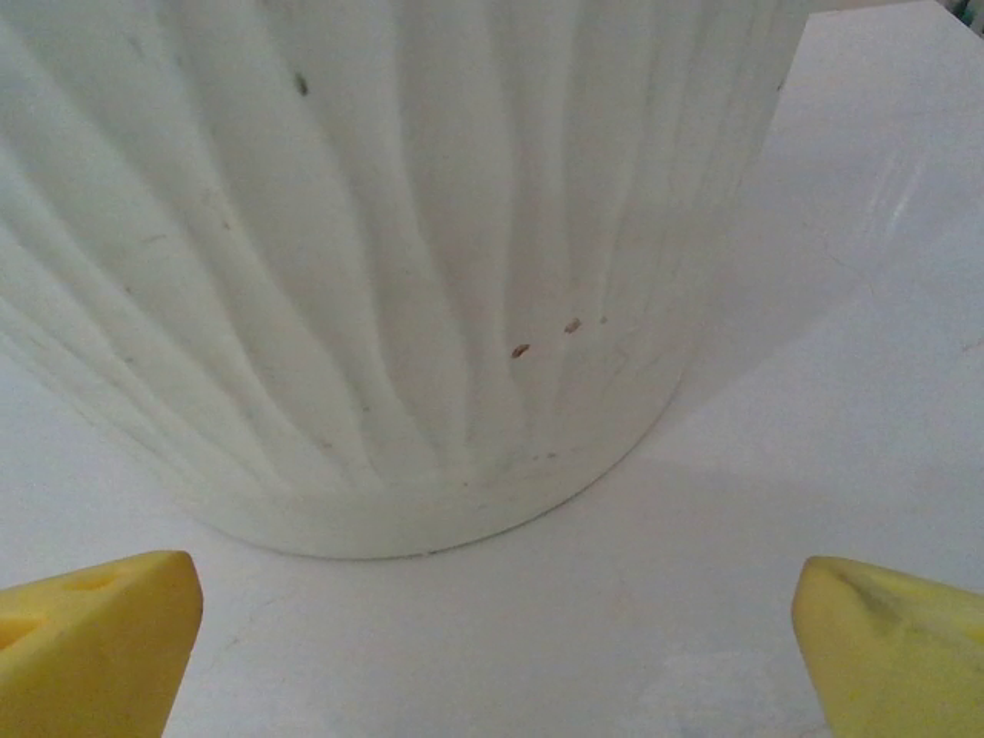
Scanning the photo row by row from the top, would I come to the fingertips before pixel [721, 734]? Yes.
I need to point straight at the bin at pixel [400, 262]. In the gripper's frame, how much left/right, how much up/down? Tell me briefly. Move 1.4 centimeters to the left and 4.7 centimeters up.
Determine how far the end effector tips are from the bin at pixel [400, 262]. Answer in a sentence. The gap between the jaw tips and the bin at pixel [400, 262] is about 5.1 centimeters.
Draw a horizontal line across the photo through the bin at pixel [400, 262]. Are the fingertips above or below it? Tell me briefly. In the photo, the fingertips are below the bin at pixel [400, 262].
